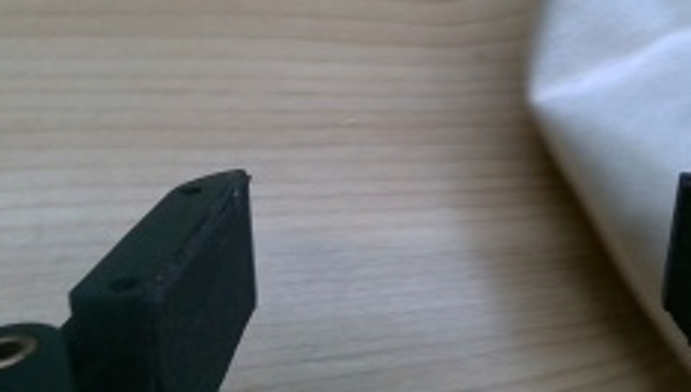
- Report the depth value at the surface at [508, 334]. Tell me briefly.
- Estimated at 14.4 cm.
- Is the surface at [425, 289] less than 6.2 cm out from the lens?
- No.
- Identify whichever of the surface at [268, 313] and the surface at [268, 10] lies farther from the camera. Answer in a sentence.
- The surface at [268, 10] is more distant.
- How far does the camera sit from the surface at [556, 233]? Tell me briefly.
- Around 15.9 cm.
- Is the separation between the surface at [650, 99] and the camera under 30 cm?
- Yes.
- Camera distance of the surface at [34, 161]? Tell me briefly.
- Close to 15.1 cm.
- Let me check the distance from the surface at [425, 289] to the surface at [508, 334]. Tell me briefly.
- About 2.1 cm apart.
